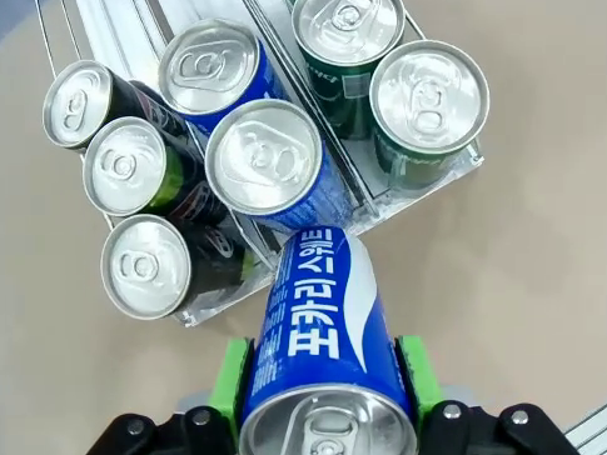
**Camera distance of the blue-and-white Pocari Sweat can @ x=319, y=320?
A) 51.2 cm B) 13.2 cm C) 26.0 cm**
B) 13.2 cm

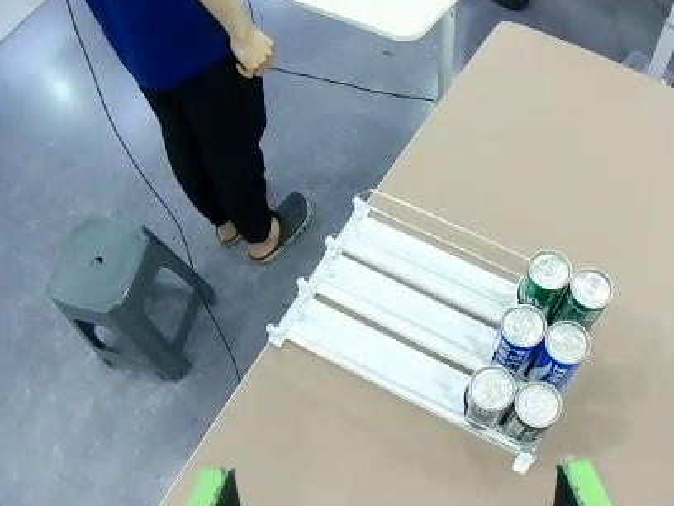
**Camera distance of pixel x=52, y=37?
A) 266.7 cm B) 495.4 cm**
A) 266.7 cm

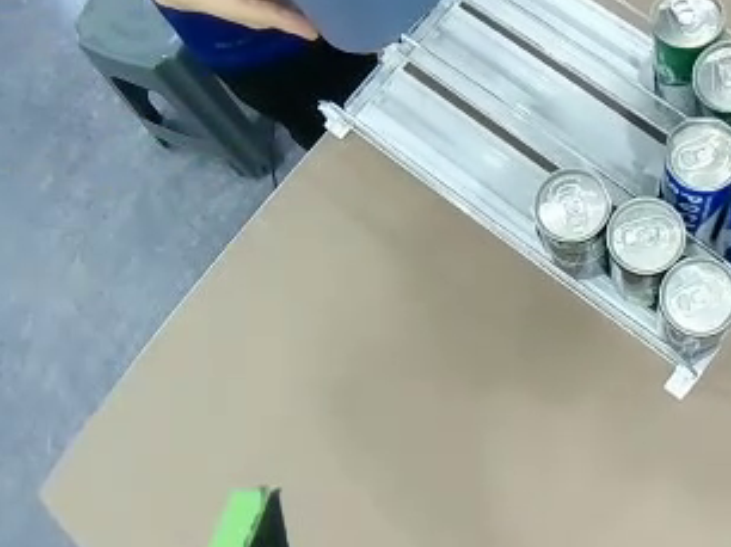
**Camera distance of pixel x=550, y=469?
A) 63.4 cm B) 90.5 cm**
A) 63.4 cm

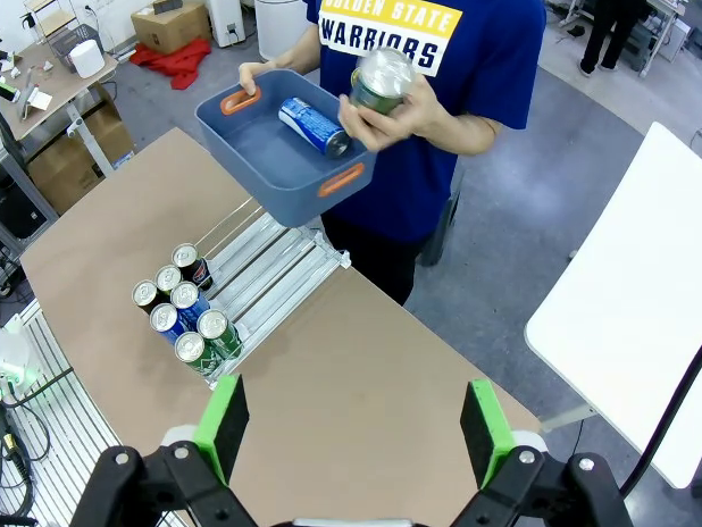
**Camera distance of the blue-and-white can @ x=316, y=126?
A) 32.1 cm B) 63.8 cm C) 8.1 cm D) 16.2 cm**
B) 63.8 cm

